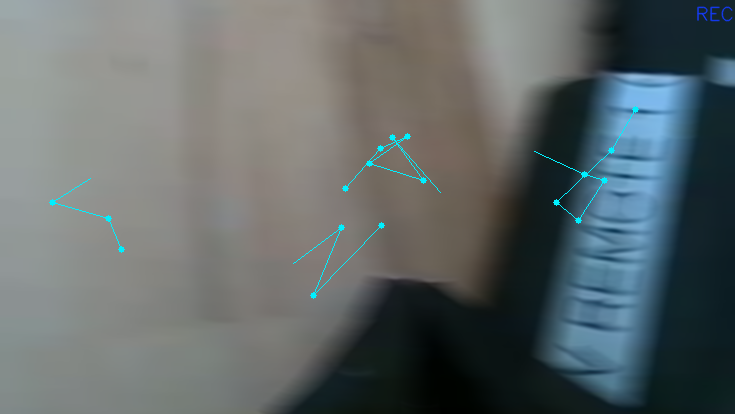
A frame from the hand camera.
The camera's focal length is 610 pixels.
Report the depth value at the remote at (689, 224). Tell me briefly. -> Its depth is about 0.087 metres.
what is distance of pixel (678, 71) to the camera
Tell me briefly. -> It's 0.099 metres away.
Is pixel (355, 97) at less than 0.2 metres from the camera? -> yes
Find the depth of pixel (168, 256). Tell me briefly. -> 0.103 metres, roughly.
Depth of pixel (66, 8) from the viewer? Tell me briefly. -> About 0.115 metres.
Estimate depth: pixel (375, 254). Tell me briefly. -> 0.106 metres, roughly.
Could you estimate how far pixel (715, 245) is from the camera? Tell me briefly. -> Around 0.086 metres.
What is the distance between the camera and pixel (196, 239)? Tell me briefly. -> Looks like 0.104 metres.
